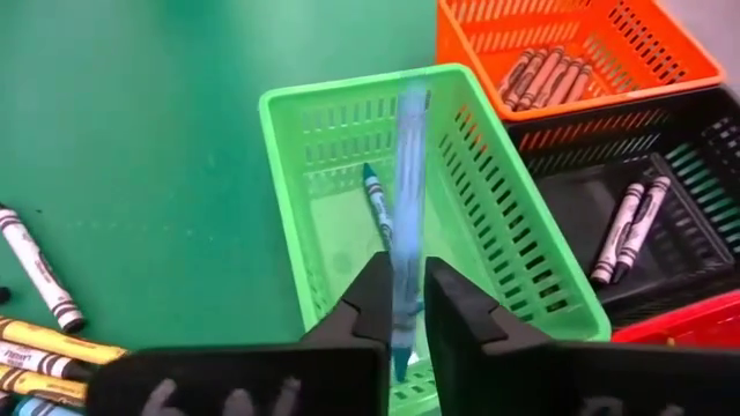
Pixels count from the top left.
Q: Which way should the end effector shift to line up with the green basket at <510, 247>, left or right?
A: right
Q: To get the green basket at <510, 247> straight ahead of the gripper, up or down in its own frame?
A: down
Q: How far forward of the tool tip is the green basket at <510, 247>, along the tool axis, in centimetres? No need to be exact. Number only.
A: 7
